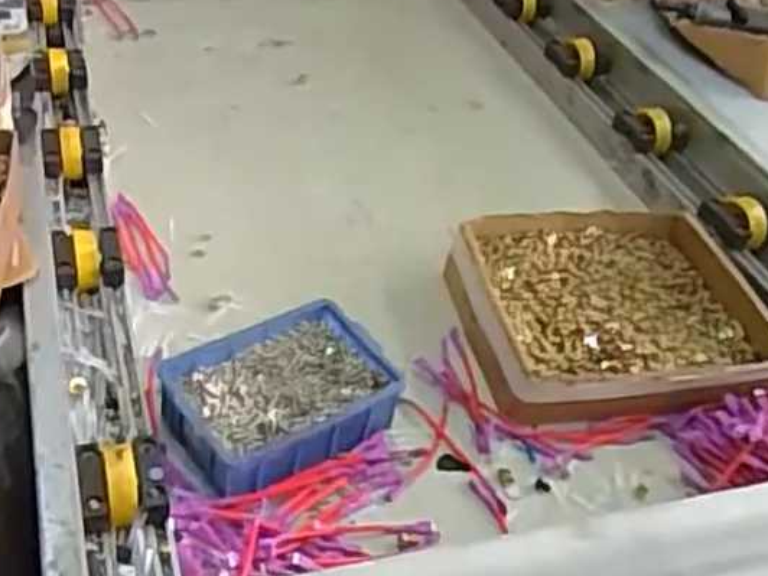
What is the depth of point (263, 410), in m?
0.66
